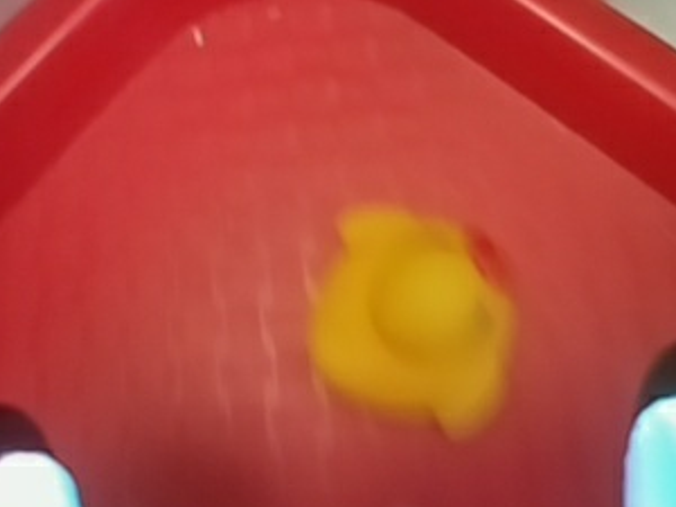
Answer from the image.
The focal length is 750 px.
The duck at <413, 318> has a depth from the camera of 118 mm.
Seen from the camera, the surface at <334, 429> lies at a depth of 140 mm.
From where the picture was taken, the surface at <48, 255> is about 150 mm away.
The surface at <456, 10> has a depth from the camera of 145 mm.
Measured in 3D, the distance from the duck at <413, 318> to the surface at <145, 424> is 58 mm.
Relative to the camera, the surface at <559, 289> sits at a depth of 144 mm.
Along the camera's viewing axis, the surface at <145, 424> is 143 mm out.
